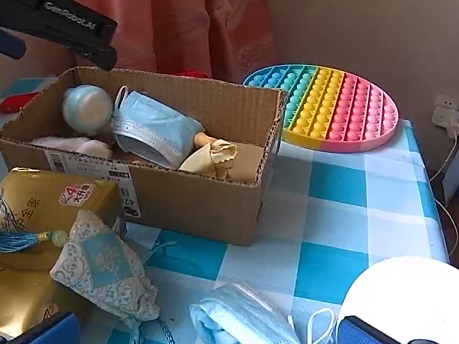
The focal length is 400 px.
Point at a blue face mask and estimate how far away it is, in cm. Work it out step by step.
Position in the image: (154, 127)
Endpoints: (139, 155), (164, 104)
Apparent size = √((164 − 139)² + (155 − 104)²) = 57 px
True size ≈ 5.5 cm
Distance = focal length × true size ÷ apparent size = 400 × 5.5 ÷ 57 = 38.6 cm
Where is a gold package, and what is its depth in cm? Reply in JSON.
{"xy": [8, 259], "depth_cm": 21.9}
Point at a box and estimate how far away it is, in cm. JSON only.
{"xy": [170, 199], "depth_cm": 29.0}
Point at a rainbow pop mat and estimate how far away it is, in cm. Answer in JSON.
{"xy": [324, 108], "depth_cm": 44.1}
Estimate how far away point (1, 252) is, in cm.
22.0
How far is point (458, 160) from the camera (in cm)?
92.5
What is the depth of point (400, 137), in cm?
42.9
